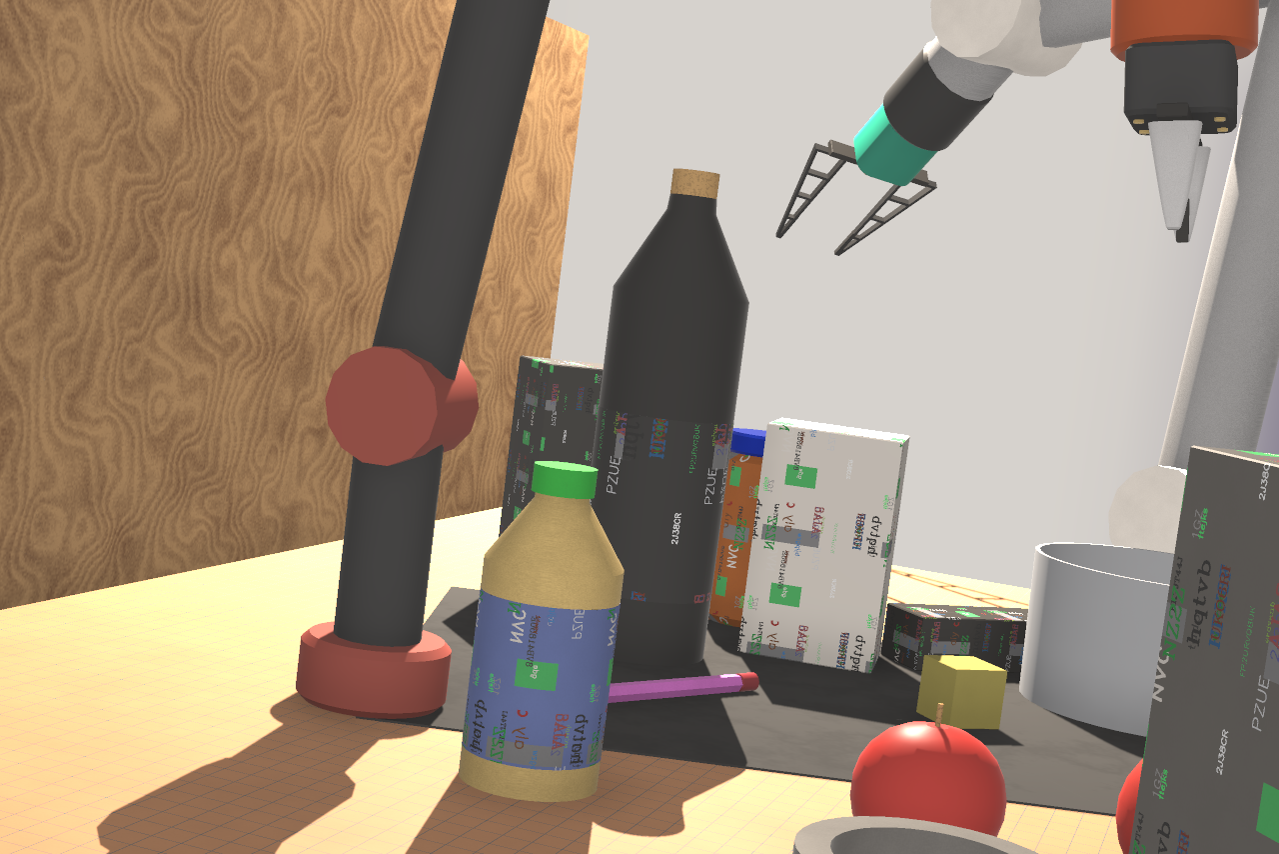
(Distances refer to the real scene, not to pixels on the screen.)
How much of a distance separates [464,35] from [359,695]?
0.340 metres

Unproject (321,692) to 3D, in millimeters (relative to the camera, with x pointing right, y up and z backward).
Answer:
(-164, -137, -946)

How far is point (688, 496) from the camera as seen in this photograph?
114.7cm

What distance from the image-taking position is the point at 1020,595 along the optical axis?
5.358 ft

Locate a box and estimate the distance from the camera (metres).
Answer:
(823, 544), 1.210 metres

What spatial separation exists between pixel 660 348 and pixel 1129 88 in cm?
37.6

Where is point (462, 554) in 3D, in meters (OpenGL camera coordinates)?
(-0.143, -0.103, -1.481)

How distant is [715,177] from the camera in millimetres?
1160

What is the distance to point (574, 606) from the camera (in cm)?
83.5

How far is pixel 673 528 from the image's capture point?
114.6 cm

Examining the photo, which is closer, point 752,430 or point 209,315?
point 209,315

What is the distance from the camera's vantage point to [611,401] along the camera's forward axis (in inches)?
45.51

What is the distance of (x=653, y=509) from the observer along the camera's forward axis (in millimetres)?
1143

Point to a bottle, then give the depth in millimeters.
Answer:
(669,423), 1138 millimeters

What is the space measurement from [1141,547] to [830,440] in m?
0.350

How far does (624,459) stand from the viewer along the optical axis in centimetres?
114.7

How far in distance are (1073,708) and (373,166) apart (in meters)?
0.677

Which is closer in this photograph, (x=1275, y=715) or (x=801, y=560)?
(x=1275, y=715)

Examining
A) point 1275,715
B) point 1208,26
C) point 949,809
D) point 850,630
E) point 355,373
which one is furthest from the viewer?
point 850,630
